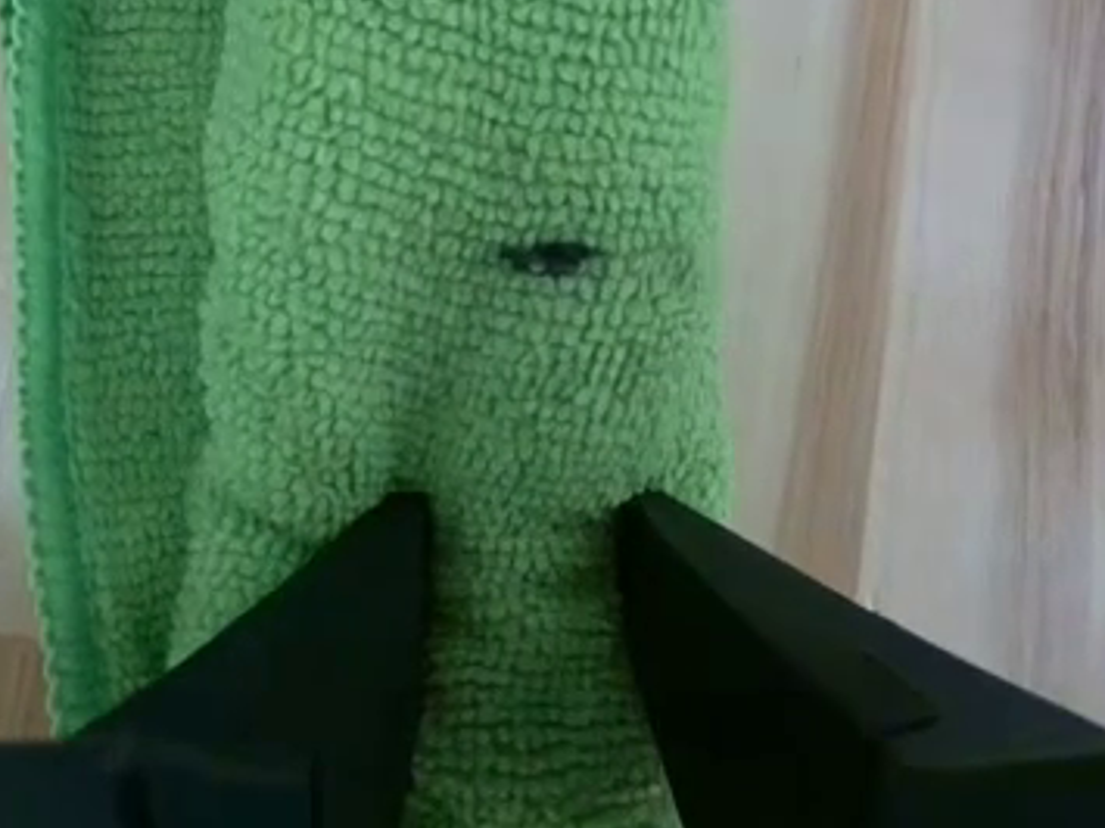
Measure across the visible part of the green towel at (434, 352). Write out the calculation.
Actual span ≈ 7.1 cm
Endpoints: (24, 355), (718, 350)
Span in pixels = sqrt((718 - 24)^2 + (355 - 350)^2) = 694 px
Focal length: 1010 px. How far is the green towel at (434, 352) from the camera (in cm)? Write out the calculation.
Depth = focal length * actual span / span in pixels = 1010 * 7.1 / 694 = 10.3 cm
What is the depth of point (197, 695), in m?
0.06
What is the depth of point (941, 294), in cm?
11.6
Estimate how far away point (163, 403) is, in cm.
10.6
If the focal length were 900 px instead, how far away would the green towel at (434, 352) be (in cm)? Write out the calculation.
Depth = focal length * actual span / span in pixels = 900 * 7.1 / 694 = 9.2 cm
